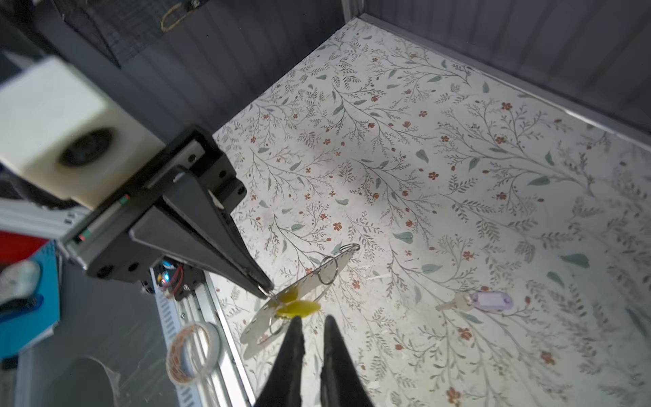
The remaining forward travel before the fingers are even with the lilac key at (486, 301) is 6.8 inches.
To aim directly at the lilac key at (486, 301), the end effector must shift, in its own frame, down.
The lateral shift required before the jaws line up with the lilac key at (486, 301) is 9.6 inches to the right.
